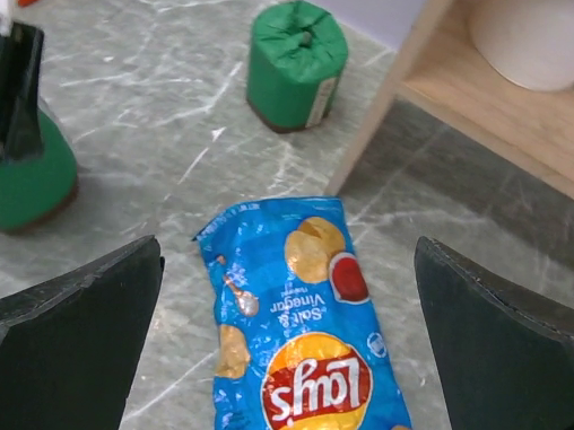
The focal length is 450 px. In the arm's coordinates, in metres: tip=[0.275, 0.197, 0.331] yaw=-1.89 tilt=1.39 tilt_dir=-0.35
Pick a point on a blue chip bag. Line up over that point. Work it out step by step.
Blue chip bag: at (307, 393)
Where the gripper would land: (242, 369)
Offset right in the picture ≈ 0.060 m
Offset up in the picture ≈ -0.019 m
Picture right, in the arm's axes = (cos(yaw), sin(yaw)) = (cos(-1.89), sin(-1.89)) = (-0.314, -0.949)
Picture up, in the arm's axes = (-sin(yaw), cos(yaw)) = (0.949, -0.314)
Move = offset right × picture right + offset up × picture up = 0.060 × (-0.314, -0.949) + (-0.019) × (0.949, -0.314) = (-0.037, -0.051) m
Goal = tip + move = (0.275, 0.197) + (-0.037, -0.051) = (0.238, 0.146) m
Distance to move = √((-0.037)² + (-0.051)²) = 0.063 m
Lined up before the move (within 0.02 m)? 0.063 ≥ 0.02, so no
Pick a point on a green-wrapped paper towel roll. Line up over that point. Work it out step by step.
Green-wrapped paper towel roll: at (299, 51)
Where the gripper would land: (242, 369)
Offset right in the picture ≈ 0.035 m
Offset up in the picture ≈ 0.311 m
Picture right, in the arm's axes = (cos(yaw), sin(yaw)) = (cos(-1.89), sin(-1.89)) = (-0.314, -0.949)
Picture up, in the arm's axes = (-sin(yaw), cos(yaw)) = (0.949, -0.314)
Move = offset right × picture right + offset up × picture up = 0.035 × (-0.314, -0.949) + 0.311 × (0.949, -0.314) = (0.284, -0.131) m
Goal = tip + move = (0.275, 0.197) + (0.284, -0.131) = (0.559, 0.066) m
Distance to move = √(0.284² + (-0.131)²) = 0.313 m
Lined up before the move (within 0.02 m)? 0.313 ≥ 0.02, so no
